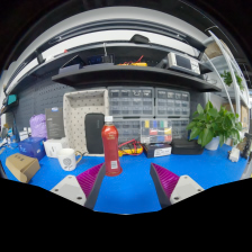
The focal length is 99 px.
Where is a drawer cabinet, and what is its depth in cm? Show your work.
Pixel: (152, 110)
Edges: (130, 88), (130, 116)
Size in pixels = 116 - 88 = 28 px
Physical size ≈ 17.1 cm
Depth = focal length * physical size / size in pixels = 99 * 17.1 / 28 = 60.5 cm
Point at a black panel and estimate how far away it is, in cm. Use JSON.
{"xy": [94, 133], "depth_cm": 49.5}
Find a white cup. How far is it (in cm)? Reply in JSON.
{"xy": [67, 160], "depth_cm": 32.9}
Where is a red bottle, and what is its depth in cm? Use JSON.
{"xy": [110, 150], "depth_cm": 33.3}
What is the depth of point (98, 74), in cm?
47.2
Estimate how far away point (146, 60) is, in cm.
67.1
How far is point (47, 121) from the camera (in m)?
0.466
